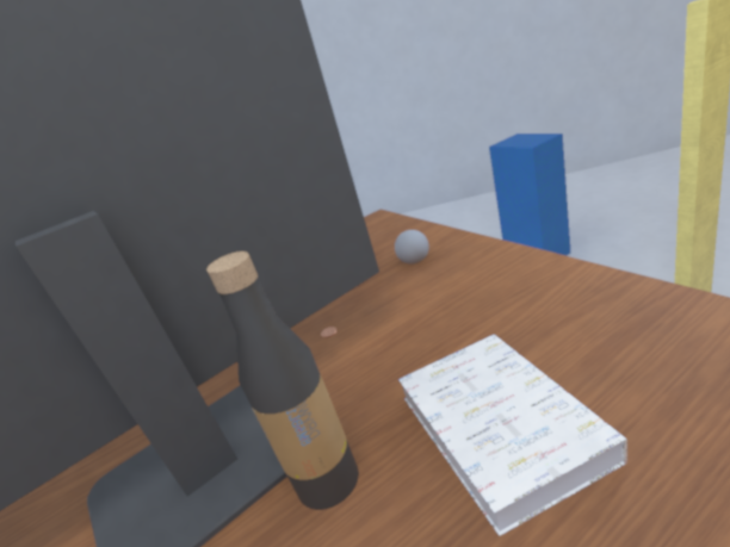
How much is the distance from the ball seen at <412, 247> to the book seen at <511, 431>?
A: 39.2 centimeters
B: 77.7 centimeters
A
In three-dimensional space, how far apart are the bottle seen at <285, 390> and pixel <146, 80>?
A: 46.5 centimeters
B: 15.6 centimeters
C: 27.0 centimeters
C
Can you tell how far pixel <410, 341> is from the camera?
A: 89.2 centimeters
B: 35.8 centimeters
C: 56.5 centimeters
C
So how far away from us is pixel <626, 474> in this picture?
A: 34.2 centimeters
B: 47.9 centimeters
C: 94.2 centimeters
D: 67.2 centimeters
A
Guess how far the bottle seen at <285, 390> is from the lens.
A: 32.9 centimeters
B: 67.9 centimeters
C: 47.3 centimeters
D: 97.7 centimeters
A
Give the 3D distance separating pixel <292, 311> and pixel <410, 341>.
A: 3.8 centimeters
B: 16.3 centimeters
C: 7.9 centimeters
B
